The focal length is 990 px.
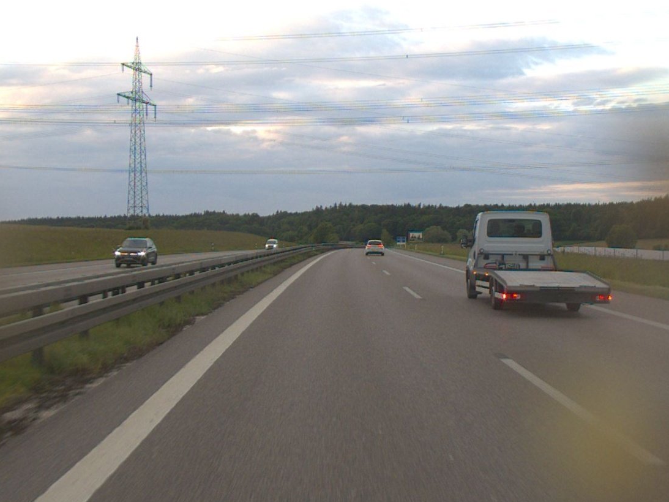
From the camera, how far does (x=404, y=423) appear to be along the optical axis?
27.2ft

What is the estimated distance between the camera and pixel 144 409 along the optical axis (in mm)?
8768

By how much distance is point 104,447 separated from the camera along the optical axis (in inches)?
284

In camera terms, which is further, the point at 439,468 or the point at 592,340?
the point at 592,340

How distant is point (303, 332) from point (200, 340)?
1981mm

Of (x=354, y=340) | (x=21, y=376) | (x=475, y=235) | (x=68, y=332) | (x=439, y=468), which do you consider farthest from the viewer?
(x=475, y=235)

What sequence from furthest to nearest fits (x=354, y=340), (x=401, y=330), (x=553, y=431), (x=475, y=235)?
(x=475, y=235) > (x=401, y=330) > (x=354, y=340) > (x=553, y=431)

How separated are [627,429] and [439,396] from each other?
84.1 inches

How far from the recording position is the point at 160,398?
9387 millimetres

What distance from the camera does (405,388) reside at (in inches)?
400

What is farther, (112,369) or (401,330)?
(401,330)

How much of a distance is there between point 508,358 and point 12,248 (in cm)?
6405

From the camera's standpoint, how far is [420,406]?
9.07m

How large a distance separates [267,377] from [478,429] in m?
3.33

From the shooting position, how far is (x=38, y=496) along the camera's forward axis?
5920 mm

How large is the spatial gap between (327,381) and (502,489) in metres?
4.66

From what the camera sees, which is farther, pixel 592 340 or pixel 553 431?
pixel 592 340

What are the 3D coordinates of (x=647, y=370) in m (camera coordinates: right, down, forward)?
(3.74, 1.36, 11.75)

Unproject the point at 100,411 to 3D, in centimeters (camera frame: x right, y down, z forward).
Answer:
(-205, 134, 875)

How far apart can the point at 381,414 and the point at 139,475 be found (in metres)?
2.85

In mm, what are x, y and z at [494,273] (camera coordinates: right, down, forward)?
(3521, 467, 21737)

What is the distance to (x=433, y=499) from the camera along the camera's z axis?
589cm

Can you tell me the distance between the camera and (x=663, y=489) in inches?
240
